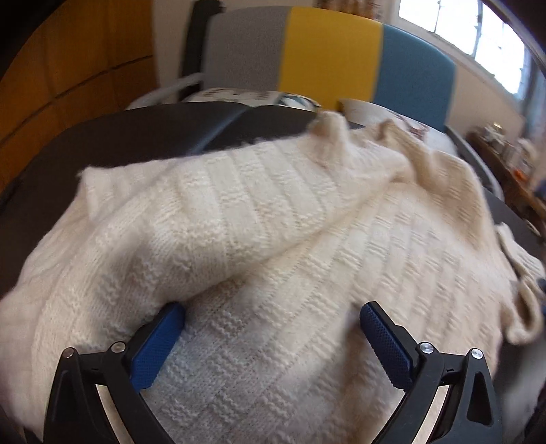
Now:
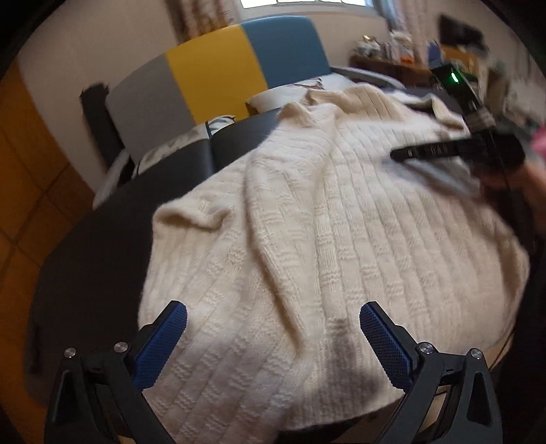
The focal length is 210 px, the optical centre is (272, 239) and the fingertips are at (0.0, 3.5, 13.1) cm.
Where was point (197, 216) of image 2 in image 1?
[92, 207]
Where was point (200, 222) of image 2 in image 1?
[90, 216]
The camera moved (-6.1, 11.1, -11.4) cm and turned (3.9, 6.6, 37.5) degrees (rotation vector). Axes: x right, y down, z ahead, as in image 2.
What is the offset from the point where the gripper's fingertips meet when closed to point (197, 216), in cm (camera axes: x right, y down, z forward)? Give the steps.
Same point in image 1: (92, 207)
Lens distortion: too large to triangulate
Depth ≈ 23.5 cm
Right of the camera ≈ -8.9 cm
Down from the camera ≈ -2.7 cm
From the fingertips = (right, down, depth) − fingertips = (-8.9, -2.7, 23.5) − (0.0, 3.5, 13.1) = (-8.9, -6.2, 10.4) cm
Between the fingers? no
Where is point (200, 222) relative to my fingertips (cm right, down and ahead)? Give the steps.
Same point in image 1: (90, 216)
Lens distortion: too large to triangulate
Depth ≈ 23.1 cm
Right of the camera ≈ -8.3 cm
Down from the camera ≈ -2.0 cm
From the fingertips = (right, down, depth) − fingertips = (-8.3, -2.0, 23.1) − (0.0, 3.5, 13.1) = (-8.3, -5.5, 10.0) cm
Between the fingers? no
